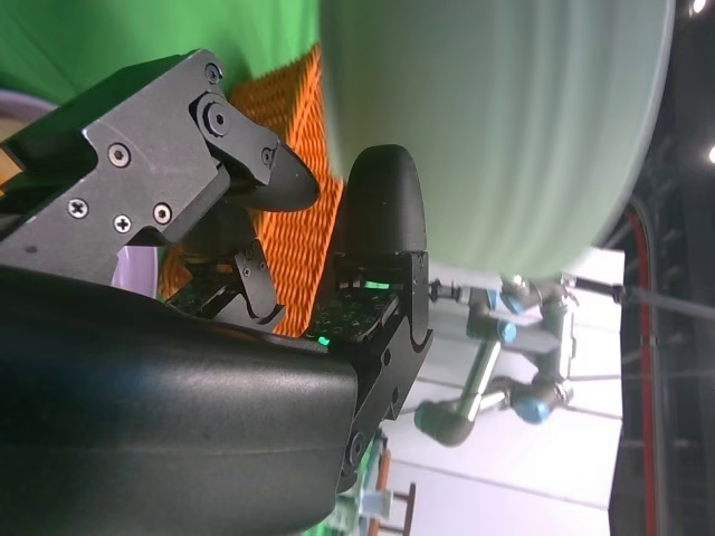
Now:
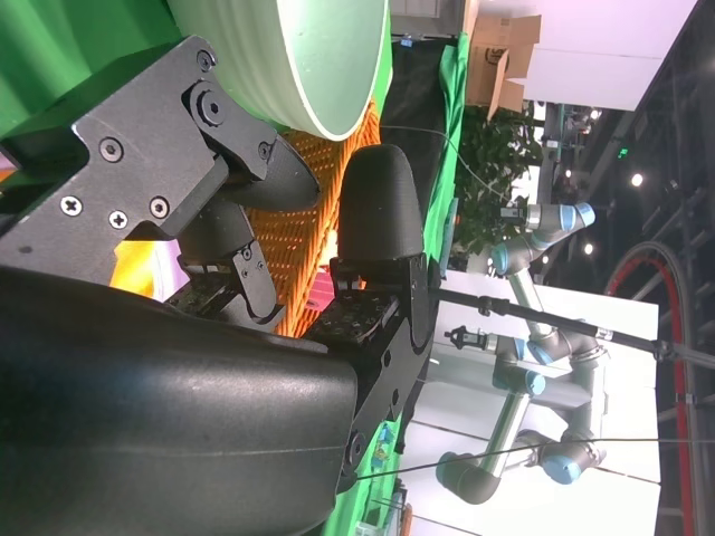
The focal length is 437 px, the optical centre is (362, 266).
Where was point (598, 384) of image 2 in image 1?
[566, 330]
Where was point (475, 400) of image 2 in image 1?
[451, 350]
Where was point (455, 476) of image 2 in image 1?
[432, 421]
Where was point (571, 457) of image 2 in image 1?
[541, 398]
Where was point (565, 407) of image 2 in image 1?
[535, 352]
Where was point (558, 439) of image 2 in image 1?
[528, 382]
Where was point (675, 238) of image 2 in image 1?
[644, 188]
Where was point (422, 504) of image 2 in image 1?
[402, 449]
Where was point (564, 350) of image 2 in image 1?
[535, 299]
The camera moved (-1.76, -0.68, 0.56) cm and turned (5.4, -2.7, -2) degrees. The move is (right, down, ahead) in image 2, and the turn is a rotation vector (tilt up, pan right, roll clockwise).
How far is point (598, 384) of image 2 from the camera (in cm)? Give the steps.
Match in image 1: (566, 330)
Lens distortion: small
Corrected for the turn = (566, 330) rotated by (-5.4, 2.7, 2) degrees = (593, 383)
Disparity in x = 593 − 598 = -5 px, too small to triangulate
Depth ≈ 160.4 cm
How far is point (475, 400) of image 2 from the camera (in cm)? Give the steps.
Match in image 1: (451, 350)
Lens distortion: small
Corrected for the turn = (451, 350) rotated by (-5.4, 2.7, 2) degrees = (471, 398)
Disparity in x = 471 − 475 = -4 px, too small to triangulate
Depth ≈ 188.7 cm
